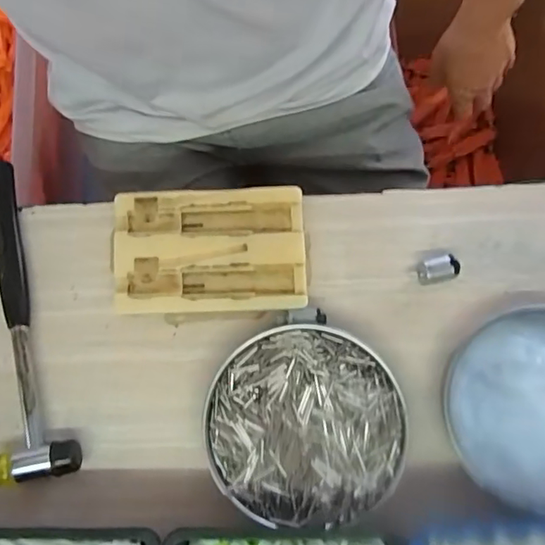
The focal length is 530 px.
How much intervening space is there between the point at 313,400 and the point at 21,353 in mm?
210

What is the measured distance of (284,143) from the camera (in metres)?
0.539

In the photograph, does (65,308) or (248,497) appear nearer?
(248,497)

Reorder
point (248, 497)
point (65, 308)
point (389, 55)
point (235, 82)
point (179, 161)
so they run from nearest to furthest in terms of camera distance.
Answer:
point (248, 497) → point (65, 308) → point (235, 82) → point (179, 161) → point (389, 55)

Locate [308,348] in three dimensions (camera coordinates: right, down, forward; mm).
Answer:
(23, 53, 372)

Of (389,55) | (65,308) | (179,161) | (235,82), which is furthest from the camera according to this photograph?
(389,55)

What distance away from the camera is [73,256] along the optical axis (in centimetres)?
39.3

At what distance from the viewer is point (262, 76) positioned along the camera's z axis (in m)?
0.470

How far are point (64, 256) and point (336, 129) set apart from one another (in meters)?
0.294

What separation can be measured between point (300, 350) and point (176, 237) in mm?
120

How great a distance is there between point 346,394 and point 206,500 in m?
0.126

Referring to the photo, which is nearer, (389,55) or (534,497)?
(534,497)

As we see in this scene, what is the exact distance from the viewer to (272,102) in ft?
1.638

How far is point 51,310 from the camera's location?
0.381 metres

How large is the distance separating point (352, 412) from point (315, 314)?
70 mm

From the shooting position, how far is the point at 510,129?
901mm

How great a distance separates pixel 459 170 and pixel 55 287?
762 mm

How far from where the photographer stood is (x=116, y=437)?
1.225ft

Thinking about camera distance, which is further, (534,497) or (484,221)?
(484,221)

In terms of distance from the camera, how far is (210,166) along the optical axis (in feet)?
1.731

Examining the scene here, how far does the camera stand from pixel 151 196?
1.259 feet

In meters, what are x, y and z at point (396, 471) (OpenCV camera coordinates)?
(0.079, 0.130, 0.356)

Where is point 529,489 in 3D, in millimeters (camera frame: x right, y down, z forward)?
(163, 140, 359)
